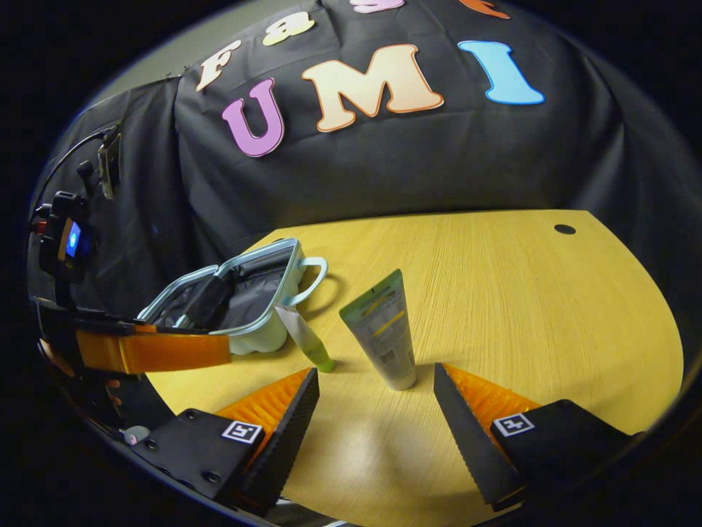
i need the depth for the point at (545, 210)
around 473mm
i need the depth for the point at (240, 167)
around 735mm
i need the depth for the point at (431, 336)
around 285mm
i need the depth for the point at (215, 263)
around 1095mm
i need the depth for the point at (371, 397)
around 231mm
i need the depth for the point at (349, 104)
around 508mm
